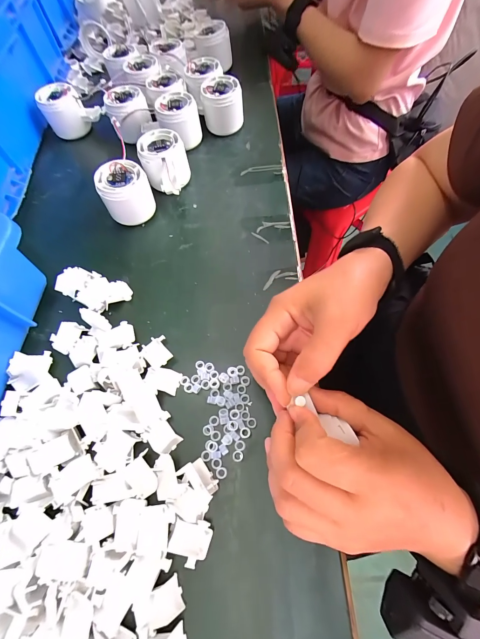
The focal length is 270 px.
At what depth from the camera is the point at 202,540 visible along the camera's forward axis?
20.1cm

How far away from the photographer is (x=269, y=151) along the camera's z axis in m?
0.413

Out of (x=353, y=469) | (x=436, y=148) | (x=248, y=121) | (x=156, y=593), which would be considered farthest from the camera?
(x=248, y=121)

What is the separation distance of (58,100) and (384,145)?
2.045 ft

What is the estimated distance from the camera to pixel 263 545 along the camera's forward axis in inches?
7.95

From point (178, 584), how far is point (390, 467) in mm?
179

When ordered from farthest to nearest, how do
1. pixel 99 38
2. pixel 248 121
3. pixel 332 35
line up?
pixel 99 38
pixel 332 35
pixel 248 121

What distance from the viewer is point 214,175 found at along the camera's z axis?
39.2cm

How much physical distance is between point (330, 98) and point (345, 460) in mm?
741

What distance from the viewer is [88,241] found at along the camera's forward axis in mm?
360

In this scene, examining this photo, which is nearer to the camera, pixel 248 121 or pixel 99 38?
pixel 248 121

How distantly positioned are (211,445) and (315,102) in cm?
74.5

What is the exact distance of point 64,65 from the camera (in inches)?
20.21

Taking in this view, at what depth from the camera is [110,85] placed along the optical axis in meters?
0.432

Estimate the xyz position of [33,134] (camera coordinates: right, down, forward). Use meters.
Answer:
(-0.310, -0.276, 0.432)

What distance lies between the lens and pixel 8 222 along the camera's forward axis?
26.0 cm

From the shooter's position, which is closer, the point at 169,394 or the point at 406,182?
the point at 169,394

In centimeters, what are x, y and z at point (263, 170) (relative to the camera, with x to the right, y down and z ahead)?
(3.3, -20.7, 39.1)

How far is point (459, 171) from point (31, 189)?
0.515m

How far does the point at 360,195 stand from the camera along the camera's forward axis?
2.325 feet

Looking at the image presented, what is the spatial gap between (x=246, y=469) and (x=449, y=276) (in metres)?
0.234

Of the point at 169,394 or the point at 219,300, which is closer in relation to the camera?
the point at 169,394

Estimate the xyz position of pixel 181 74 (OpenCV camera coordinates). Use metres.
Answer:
(-0.082, -0.350, 0.410)
